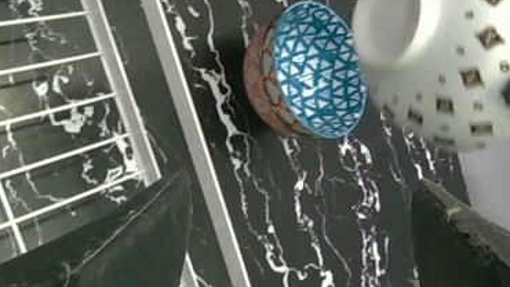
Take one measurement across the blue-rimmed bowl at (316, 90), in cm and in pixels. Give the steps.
Real span ≈ 11.4 cm
Edges: (293, 5), (328, 137)
Span in pixels = sqrt((328 - 293)^2 + (137 - 5)^2) = 137 px
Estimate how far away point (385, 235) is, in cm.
61.5
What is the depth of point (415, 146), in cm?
69.0
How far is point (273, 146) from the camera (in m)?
0.502
